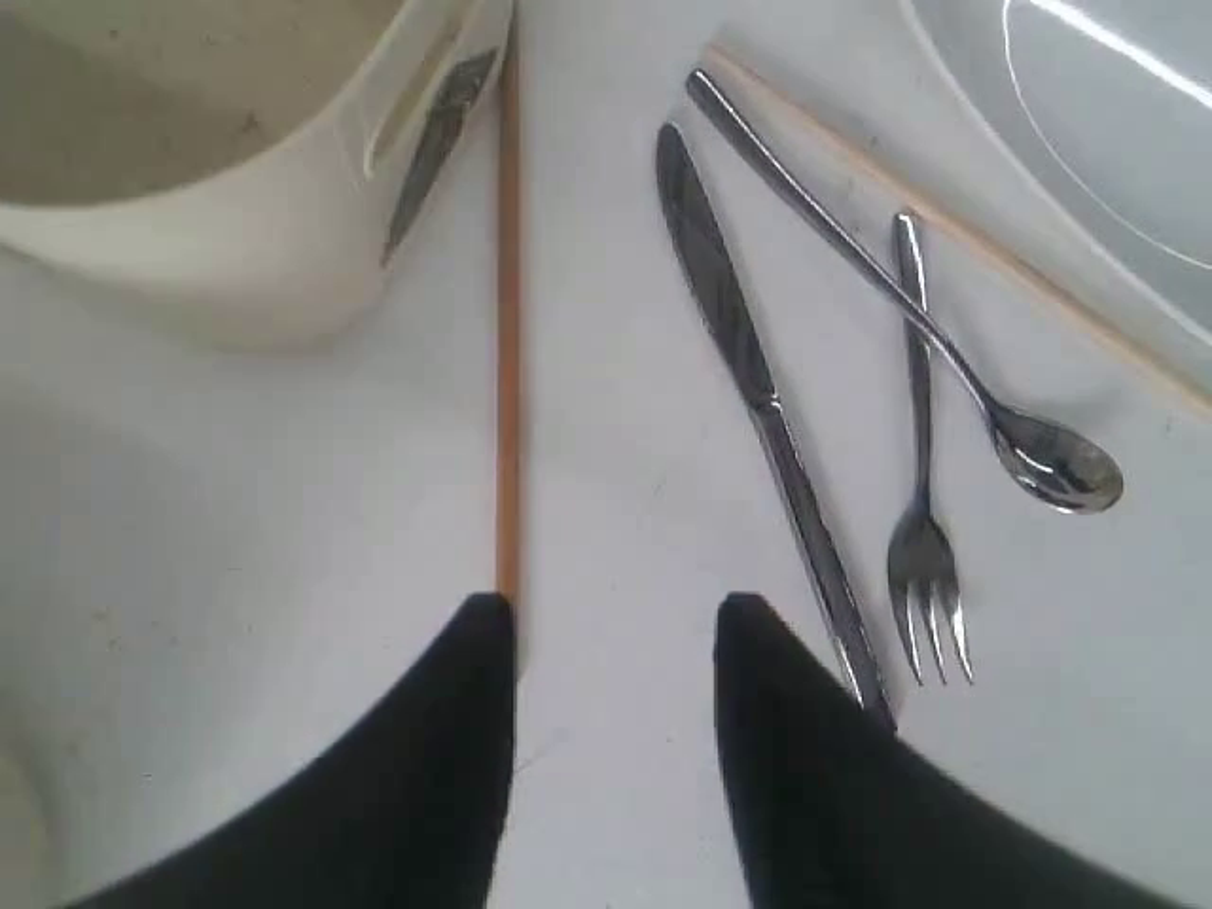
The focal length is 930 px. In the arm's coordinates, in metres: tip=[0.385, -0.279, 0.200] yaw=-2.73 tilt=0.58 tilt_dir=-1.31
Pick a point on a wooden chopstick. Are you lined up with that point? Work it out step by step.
Wooden chopstick: pixel (512, 105)
Where the gripper would land: (552, 635)
Offset right in the image ≈ -0.015 m
Offset up in the image ≈ 0.175 m
Image right, in the arm's axes = (cos(yaw), sin(yaw)) = (cos(-2.73), sin(-2.73)) = (-0.916, -0.400)
Image up, in the arm's axes = (-sin(yaw), cos(yaw)) = (0.400, -0.916)
Move = offset right * image right + offset up * image up = -0.015 * (-0.916, -0.400) + 0.175 * (0.400, -0.916) = (0.084, -0.154) m
Goal = tip + move = (0.385, -0.279) + (0.084, -0.154) = (0.469, -0.433) m
Length of the move = sqrt(0.084^2 + (-0.154)^2) = 0.175 m
Lined up (within 0.02 m)? 0.175 >= 0.02, so no
